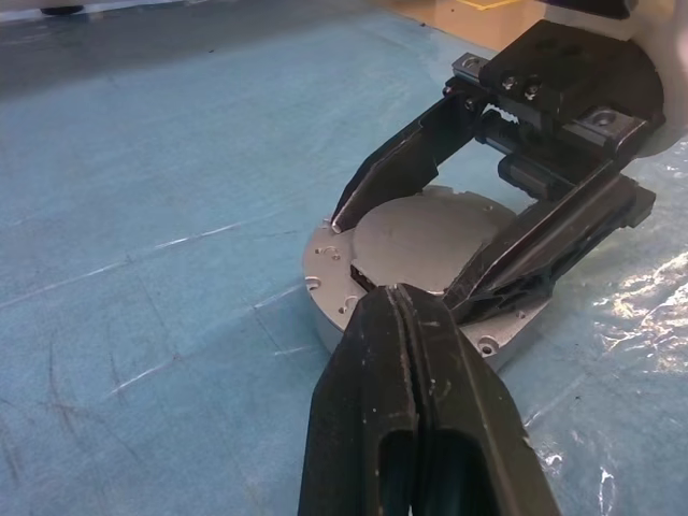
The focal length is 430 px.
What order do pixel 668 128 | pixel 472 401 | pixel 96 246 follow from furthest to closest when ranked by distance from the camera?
pixel 96 246 > pixel 668 128 > pixel 472 401

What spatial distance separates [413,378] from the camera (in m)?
0.067

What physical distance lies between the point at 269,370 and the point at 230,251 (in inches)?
3.00

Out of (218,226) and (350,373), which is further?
(218,226)

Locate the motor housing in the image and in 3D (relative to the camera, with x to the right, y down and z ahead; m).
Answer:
(332, 275), at (-0.006, 0.006, 0.159)

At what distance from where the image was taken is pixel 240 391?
0.166 metres

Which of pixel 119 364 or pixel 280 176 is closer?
pixel 119 364

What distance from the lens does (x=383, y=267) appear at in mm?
153

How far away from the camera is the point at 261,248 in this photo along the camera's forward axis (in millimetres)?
223

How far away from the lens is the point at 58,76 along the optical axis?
1.243 feet

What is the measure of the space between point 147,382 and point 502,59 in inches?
7.11

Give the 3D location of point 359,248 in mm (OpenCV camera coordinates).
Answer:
(4, -4, 161)

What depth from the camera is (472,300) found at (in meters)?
0.126

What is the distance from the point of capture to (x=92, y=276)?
20.8cm

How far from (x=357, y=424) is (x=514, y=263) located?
0.082 m

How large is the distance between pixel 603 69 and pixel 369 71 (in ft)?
0.958

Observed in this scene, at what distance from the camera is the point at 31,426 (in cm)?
15.4

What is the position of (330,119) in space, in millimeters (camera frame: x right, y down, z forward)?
(-14, -107, 323)
